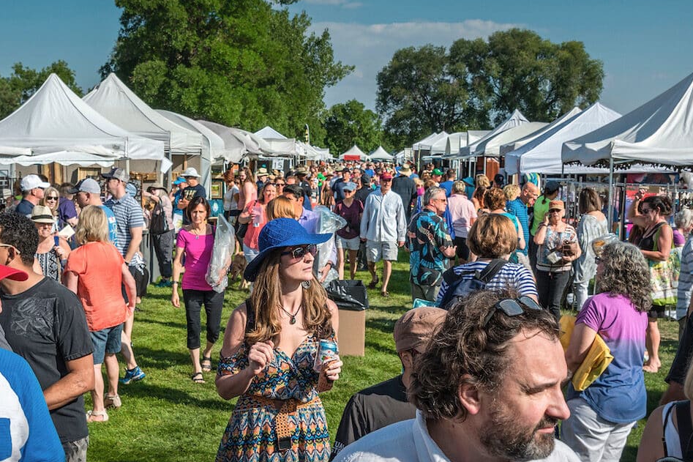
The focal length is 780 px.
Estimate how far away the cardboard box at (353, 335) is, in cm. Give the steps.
Edge pixels: (352, 310), (351, 356)
Physical size ≈ 27.6 cm
Size in pixels = √((352 - 351)² + (356 - 310)²) = 46 px
Depth = focal length × physical size / size in pixels = 780 × 27.6 / 46 = 468.0 cm
